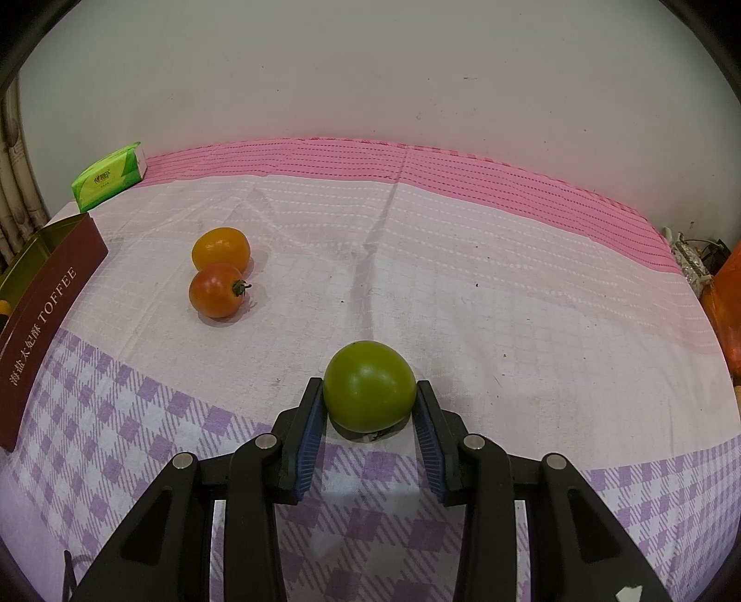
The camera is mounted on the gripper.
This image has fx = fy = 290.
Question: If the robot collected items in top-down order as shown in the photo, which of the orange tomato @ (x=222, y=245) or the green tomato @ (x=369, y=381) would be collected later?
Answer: the green tomato

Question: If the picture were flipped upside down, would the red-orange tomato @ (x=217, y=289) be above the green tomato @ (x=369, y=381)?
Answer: no

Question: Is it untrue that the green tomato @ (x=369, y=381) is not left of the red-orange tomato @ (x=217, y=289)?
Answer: no

